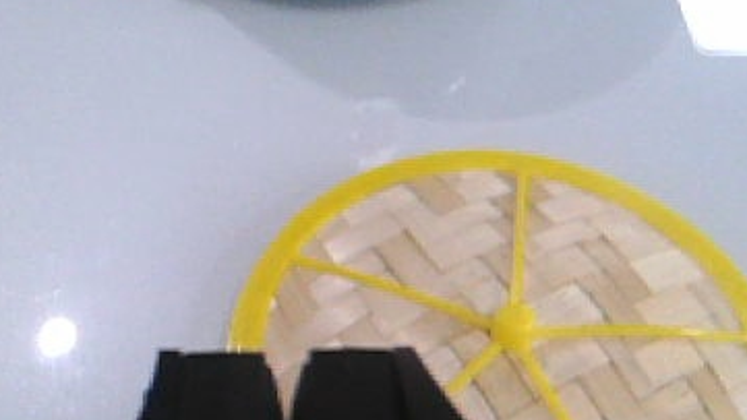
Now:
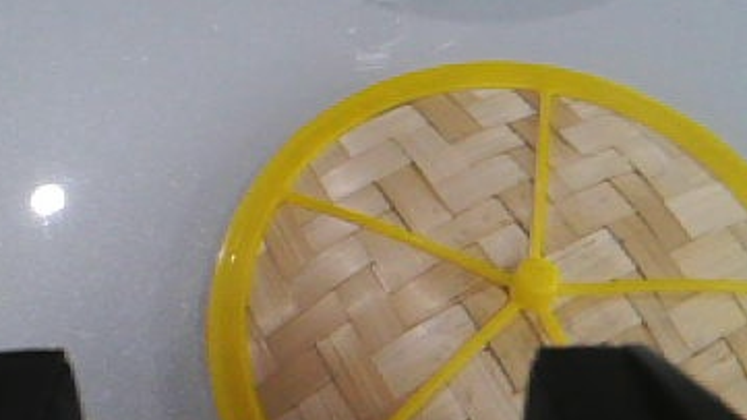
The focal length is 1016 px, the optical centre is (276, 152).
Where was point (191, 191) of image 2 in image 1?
[209, 263]
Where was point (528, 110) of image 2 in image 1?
[507, 188]
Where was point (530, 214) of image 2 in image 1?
[509, 270]
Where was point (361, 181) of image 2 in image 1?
[360, 246]
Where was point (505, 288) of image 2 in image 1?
[487, 331]
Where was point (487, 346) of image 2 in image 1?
[472, 381]
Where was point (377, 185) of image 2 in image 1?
[375, 249]
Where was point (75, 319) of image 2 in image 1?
[104, 372]
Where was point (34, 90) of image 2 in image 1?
[71, 178]
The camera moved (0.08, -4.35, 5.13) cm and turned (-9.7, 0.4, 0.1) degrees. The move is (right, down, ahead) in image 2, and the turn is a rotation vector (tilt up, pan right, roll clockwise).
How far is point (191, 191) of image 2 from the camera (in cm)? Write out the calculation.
Same point in image 1: (209, 263)
Lens distortion: small
With the camera's turn undone = (209, 263) rotated by (9.7, -0.4, -0.1) degrees = (202, 91)
Disparity in y = 91 - 191 = -100 px
Pixels from centre = 91 - 152 = -61 px
Depth = (focal length × move down - pixels from centre × move ahead) / disparity = (1016 × (-4.35) - (-61) × 5.13) / (-100) = (-4419.6 - (-312.93)) / (-100) = -4106.67 / (-100) = 41.1 cm
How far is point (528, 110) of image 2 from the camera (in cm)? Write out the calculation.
Same point in image 1: (507, 188)
Lens distortion: small
With the camera's turn undone = (507, 188) rotated by (9.7, -0.4, -0.1) degrees = (501, 15)
Disparity in y = 15 - 110 = -95 px
Pixels from centre = 15 - 152 = -137 px
Depth = (focal length × move down - pixels from centre × move ahead) / disparity = (1016 × (-4.35) - (-137) × 5.13) / (-95) = (-4419.6 - (-702.81)) / (-95) = -3716.79 / (-95) = 39.1 cm
